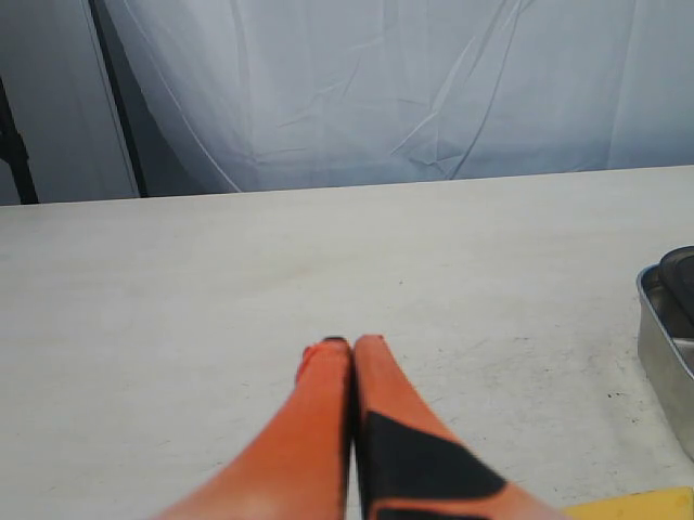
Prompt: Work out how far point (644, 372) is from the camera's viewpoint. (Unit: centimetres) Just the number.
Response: 38.7

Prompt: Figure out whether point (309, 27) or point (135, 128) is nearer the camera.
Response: point (309, 27)

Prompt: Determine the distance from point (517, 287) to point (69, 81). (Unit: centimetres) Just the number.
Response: 65.2

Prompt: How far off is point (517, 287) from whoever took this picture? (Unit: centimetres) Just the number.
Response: 48.6

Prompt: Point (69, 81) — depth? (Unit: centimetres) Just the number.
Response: 74.7

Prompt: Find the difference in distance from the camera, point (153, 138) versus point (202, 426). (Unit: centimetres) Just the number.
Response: 42.8

